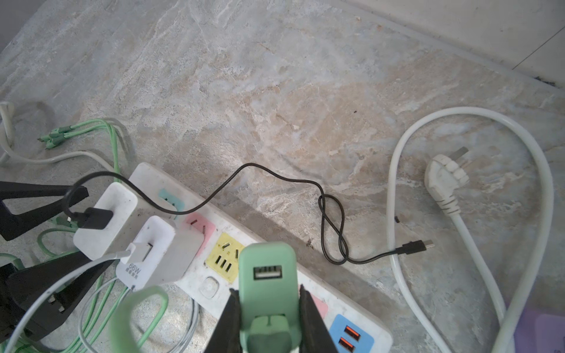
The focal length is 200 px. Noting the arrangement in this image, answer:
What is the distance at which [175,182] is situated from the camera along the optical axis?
0.220m

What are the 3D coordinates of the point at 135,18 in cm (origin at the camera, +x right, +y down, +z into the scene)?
(-21.8, -25.8, 31.8)

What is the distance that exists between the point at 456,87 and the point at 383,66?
3.28 inches

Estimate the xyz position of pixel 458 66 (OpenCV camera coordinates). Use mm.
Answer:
(222, -137, 236)

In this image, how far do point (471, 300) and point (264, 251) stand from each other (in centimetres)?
23.1

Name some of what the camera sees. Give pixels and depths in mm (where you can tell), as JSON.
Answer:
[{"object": "thick white cord", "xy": [446, 180]}, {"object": "thin black cable", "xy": [324, 214]}, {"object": "free yellow socket", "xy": [224, 256], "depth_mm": 195}, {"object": "mint-green plastic USB charger plug", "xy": [268, 275], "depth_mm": 82}]

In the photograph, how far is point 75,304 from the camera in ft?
0.593

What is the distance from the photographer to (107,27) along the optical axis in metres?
0.322

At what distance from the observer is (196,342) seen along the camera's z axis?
211 mm

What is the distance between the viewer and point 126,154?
0.269 metres

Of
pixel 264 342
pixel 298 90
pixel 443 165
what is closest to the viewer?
pixel 264 342

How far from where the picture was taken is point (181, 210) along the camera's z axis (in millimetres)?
213

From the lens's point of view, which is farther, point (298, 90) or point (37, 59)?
point (37, 59)

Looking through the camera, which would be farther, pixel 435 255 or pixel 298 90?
pixel 298 90

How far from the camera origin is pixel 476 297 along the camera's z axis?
18.8 centimetres

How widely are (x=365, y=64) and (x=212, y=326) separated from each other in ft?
1.115

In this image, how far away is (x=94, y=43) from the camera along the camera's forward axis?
0.318 m

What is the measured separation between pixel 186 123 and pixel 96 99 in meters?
0.154
